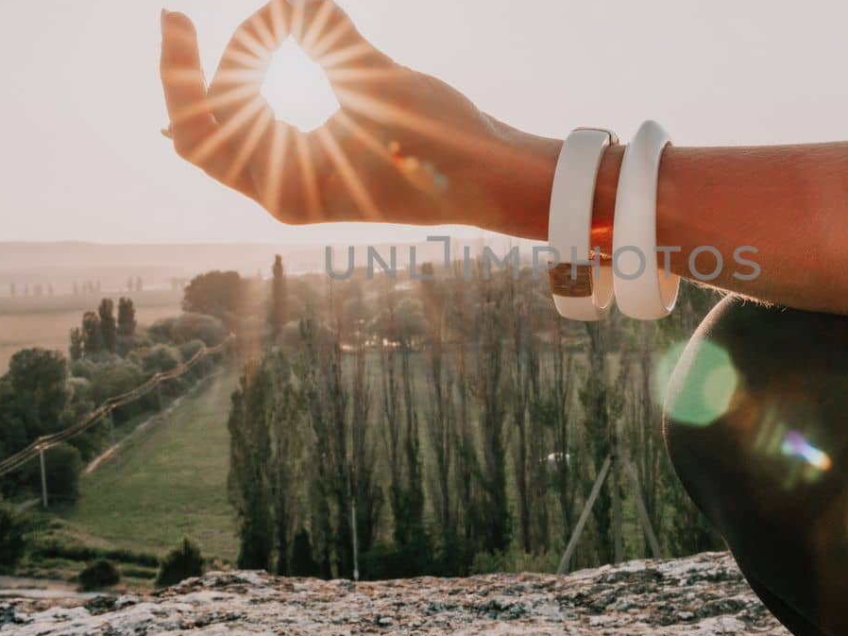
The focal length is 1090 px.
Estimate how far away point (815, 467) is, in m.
0.399
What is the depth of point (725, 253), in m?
0.411
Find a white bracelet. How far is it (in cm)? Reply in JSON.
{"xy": [641, 231], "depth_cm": 42.3}
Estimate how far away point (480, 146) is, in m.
0.450
